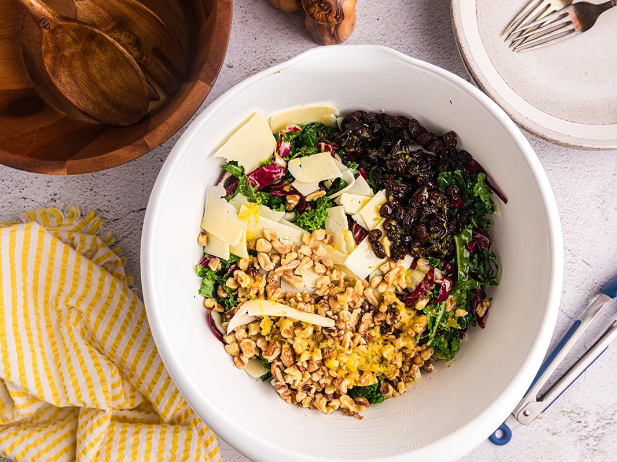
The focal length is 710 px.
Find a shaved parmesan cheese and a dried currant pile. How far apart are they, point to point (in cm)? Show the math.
Shaved parmesan cheese: pixel (284, 311), depth ~ 46.1 cm
Dried currant pile: pixel (410, 180), depth ~ 48.6 cm
Gap in the image plane ~ 12.1 cm
Depth gap = 48.6 - 46.1 = 2.5 cm
Distance = sqrt(gap in the image plane**2 + depth gap**2) = sqrt(12.1**2 + 2.5**2) = 12.4 cm
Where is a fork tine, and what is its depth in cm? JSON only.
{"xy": [548, 39], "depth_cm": 51.0}
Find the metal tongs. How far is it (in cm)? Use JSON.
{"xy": [608, 292], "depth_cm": 54.0}
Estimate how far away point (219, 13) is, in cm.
41.7
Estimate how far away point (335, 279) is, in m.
0.478
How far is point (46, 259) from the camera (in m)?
0.513
